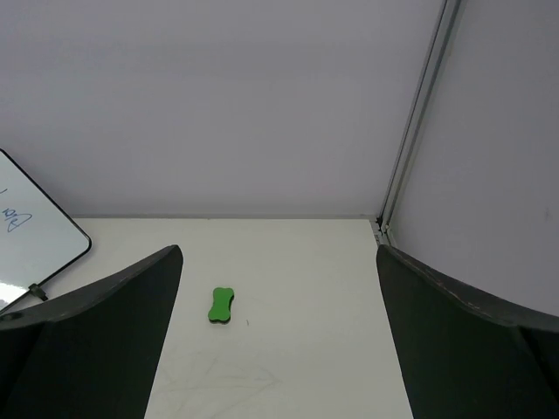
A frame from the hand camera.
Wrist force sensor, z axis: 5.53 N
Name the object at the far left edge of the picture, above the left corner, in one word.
Whiteboard
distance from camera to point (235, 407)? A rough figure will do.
~535 millimeters.
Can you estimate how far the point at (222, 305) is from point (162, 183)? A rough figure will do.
~341 millimeters.
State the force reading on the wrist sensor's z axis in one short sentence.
The wrist sensor's z-axis force is 5.53 N.
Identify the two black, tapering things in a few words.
The gripper's fingers
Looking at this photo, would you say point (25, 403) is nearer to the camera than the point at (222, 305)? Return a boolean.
True
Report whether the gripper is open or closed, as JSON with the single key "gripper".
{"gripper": "open"}
